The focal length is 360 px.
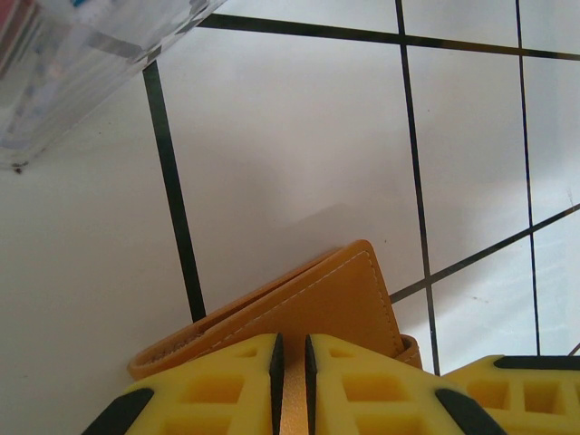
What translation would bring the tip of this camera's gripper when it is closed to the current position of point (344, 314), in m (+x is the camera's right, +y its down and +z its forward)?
(0.016, -0.006, 0.014)

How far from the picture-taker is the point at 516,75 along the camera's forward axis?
19.3cm

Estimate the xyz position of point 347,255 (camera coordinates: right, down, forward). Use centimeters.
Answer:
(1.8, 1.1, 10.8)

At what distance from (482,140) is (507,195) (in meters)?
0.038

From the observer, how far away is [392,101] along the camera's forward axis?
0.139 m

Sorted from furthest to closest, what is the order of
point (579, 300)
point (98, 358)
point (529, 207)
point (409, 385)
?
1. point (579, 300)
2. point (529, 207)
3. point (98, 358)
4. point (409, 385)

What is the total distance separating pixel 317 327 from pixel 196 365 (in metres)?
0.040

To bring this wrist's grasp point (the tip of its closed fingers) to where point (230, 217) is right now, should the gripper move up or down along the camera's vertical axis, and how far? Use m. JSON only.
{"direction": "up", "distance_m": 0.035}

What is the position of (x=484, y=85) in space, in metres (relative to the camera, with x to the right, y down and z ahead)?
(0.097, -0.066, 0.176)

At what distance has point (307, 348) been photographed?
0.084 metres

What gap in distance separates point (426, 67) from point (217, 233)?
0.375ft

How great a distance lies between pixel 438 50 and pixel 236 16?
96 millimetres

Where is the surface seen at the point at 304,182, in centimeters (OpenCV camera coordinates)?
(0.5, -1.2, 11.6)

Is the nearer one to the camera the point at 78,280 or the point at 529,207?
the point at 78,280

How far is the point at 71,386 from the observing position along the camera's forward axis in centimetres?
8.2

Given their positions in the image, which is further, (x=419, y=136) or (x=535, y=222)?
(x=535, y=222)

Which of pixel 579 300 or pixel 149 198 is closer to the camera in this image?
pixel 149 198

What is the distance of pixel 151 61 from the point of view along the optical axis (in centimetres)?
8.9

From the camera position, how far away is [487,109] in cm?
17.7

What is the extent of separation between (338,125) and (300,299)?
61 mm

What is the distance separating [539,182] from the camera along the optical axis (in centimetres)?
21.3

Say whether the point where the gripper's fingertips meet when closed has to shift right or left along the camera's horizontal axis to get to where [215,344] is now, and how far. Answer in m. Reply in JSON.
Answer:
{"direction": "left", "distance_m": 0.019}

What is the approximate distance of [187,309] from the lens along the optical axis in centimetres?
9.6

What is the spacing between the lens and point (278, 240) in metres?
0.112

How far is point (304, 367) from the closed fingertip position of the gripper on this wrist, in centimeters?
1.0

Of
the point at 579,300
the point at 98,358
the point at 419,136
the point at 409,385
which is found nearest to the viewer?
the point at 409,385

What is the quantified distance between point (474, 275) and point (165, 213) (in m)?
0.152
